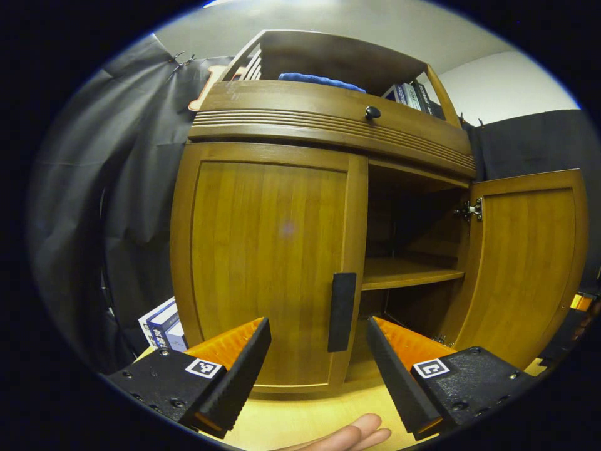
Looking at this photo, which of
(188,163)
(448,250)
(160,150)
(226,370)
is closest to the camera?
(226,370)

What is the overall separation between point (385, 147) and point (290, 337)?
37.1 cm

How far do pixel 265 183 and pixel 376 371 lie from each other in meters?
0.505

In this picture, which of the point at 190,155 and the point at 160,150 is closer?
the point at 190,155

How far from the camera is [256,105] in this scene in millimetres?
255

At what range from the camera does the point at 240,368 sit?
0.074 m

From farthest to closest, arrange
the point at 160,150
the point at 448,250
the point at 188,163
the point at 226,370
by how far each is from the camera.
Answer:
1. the point at 160,150
2. the point at 448,250
3. the point at 188,163
4. the point at 226,370

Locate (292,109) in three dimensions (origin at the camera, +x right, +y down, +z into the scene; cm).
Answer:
(-1.6, -20.3, 26.1)

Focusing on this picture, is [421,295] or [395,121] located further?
[421,295]

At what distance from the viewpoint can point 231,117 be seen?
0.249m

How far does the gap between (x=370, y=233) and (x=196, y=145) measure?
57.5cm

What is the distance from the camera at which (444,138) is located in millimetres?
289

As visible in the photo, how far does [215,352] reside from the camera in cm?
8.6

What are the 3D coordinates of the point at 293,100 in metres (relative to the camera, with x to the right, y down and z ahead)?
(-0.016, -0.227, 0.262)

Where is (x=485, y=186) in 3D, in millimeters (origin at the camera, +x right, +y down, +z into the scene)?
(368, -95, 266)

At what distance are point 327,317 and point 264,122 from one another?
1.127 feet

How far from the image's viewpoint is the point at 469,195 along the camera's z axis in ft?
1.023

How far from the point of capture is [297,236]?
0.267m

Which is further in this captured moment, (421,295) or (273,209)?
(421,295)

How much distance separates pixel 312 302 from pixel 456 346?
0.368 metres

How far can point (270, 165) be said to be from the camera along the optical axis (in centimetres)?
25.9

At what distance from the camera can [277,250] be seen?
26.2cm

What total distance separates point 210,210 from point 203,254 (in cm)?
6.8
